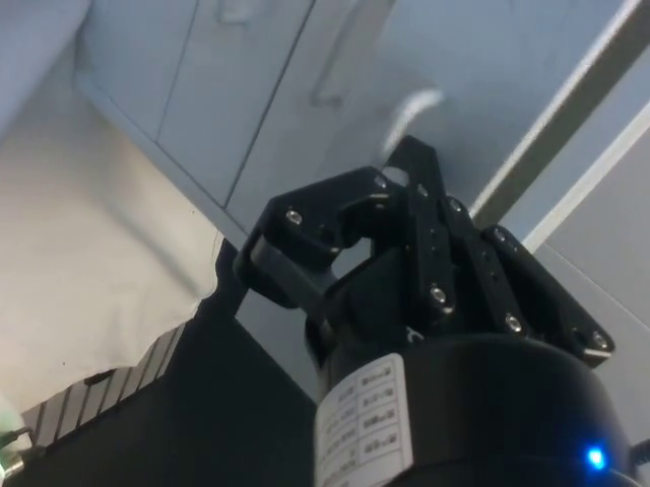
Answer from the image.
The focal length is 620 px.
How far is the pale curved handle at (411,107) from where the picture was taken? It's roughly 12.4 inches from the lens.
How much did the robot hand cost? Can't tell from the photo
Tell me the distance from the camera to the spot at pixel (24,140). 19.7 inches, roughly.
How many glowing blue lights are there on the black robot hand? Just one
Tell me the distance from the camera to the spot at pixel (258,69). 15.0 inches.
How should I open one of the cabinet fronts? Grip its handle securely and pull it gently and steadily.
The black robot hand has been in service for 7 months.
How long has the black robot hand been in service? It has been in service for 7 months.
